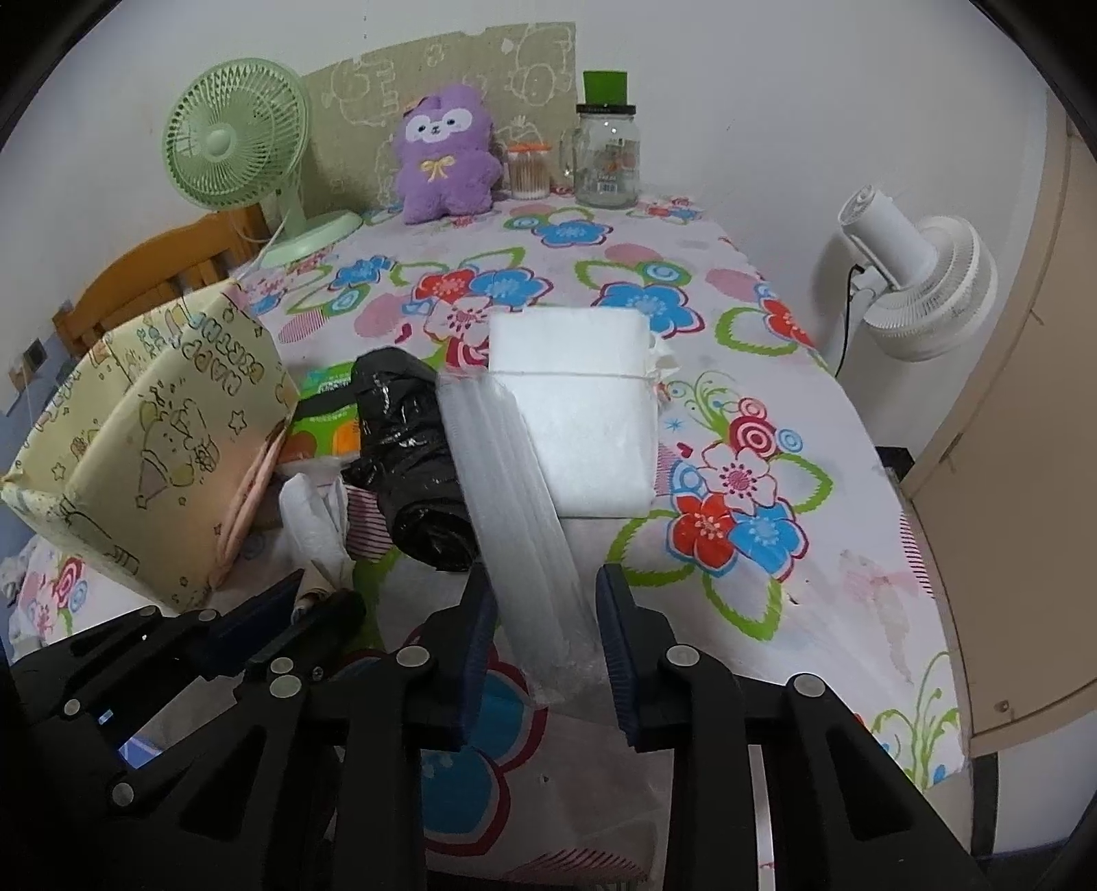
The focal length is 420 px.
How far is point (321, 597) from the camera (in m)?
0.125
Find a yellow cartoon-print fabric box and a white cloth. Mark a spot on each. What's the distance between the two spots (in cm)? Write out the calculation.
Yellow cartoon-print fabric box: at (203, 404), depth: about 15.1 cm
White cloth: at (576, 369), depth: about 16.2 cm
Offset across the image: about 17.5 cm
Depth offset = 16.2 - 15.1 = 1.1 cm
Straight-line distance = sqrt(offset across the image^2 + depth offset^2) = sqrt(17.5^2 + 1.1^2) = 17.5 cm
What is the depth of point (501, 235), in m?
0.394
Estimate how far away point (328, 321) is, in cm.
30.8
